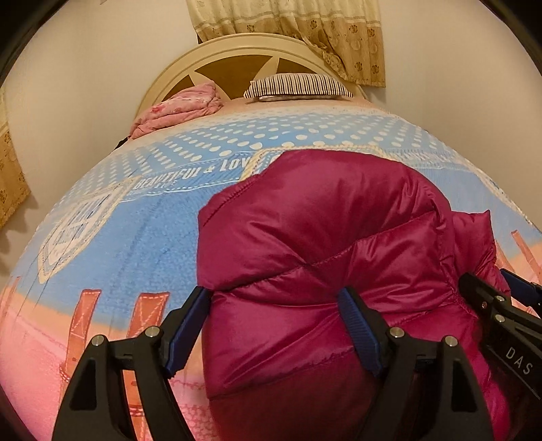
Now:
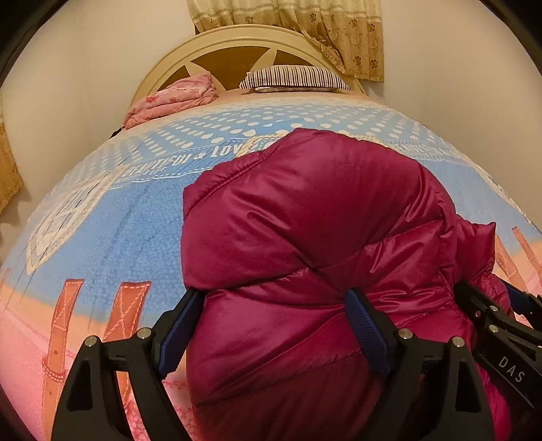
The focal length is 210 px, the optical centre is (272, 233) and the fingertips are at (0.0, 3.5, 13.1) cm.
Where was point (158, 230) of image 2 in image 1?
[173, 244]
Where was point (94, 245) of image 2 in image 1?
[110, 257]
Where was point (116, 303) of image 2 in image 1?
[135, 312]
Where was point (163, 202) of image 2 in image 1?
[177, 215]
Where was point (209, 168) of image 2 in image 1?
[219, 182]
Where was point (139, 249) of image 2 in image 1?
[155, 261]
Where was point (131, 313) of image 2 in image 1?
[152, 322]
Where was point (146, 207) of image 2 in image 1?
[161, 221]
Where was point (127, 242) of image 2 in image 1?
[143, 255]
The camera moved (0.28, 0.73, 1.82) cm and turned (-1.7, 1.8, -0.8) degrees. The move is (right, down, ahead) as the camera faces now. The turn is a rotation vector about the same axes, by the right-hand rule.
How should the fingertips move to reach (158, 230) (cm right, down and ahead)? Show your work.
Match in image 1: (173, 244)
Lens distortion: too large to triangulate
Estimated depth: about 21.9 cm
Right of the camera: about -13.3 cm
Down from the camera: about -0.3 cm
From the fingertips = (right, down, depth) - fingertips = (-13.3, -0.3, 21.9) - (0.0, 3.5, 13.1) = (-13.3, -3.8, 8.8) cm
Is that point where the fingertips would close? no
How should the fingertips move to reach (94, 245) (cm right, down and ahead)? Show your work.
Match in image 1: (110, 257)
Lens distortion: too large to triangulate
Estimated depth: about 21.5 cm
Right of the camera: about -25.2 cm
Down from the camera: about 1.7 cm
From the fingertips = (right, down, depth) - fingertips = (-25.2, 1.7, 21.5) - (0.0, 3.5, 13.1) = (-25.2, -1.8, 8.4) cm
Is that point where the fingertips would close? no
